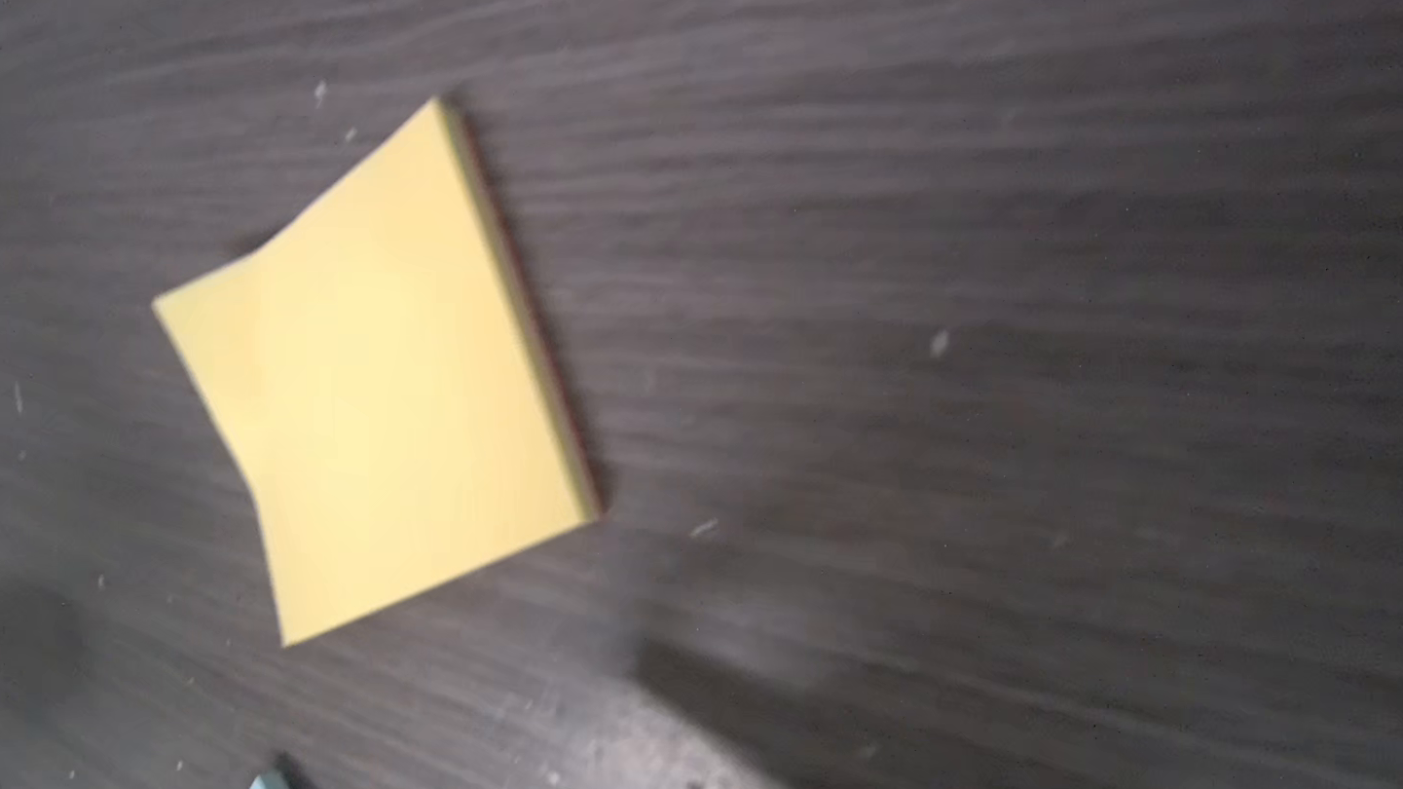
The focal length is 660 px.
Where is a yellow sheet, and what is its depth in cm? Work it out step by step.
Pixel: (360, 351)
Opposite edges: (305, 210), (447, 579)
Apparent size = √((447 - 305)² + (579 - 210)²) = 395 px
Actual size ≈ 7.3 cm
Depth = focal length · actual size / apparent size = 660 · 7.3 / 395 = 12.2 cm
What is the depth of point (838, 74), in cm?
9.2
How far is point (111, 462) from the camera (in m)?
0.191
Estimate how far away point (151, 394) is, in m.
0.178
